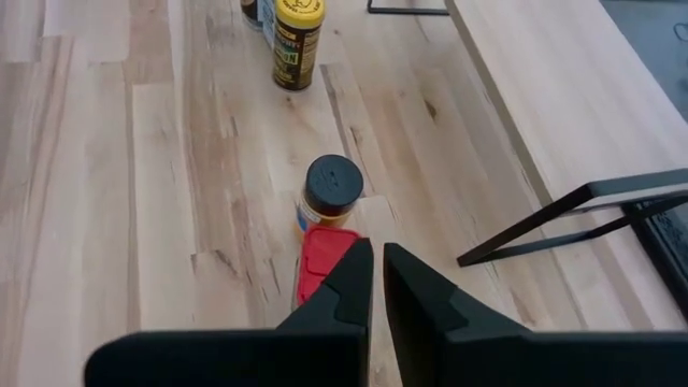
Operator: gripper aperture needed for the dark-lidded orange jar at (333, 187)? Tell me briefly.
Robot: 1.6 in, roughly.
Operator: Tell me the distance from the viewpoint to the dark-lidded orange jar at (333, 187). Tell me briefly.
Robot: Maybe 10.4 in.
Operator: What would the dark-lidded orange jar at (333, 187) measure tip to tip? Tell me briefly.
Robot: Roughly 2.2 in.
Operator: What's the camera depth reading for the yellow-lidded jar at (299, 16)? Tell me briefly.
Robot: Depth: 13.4 in.
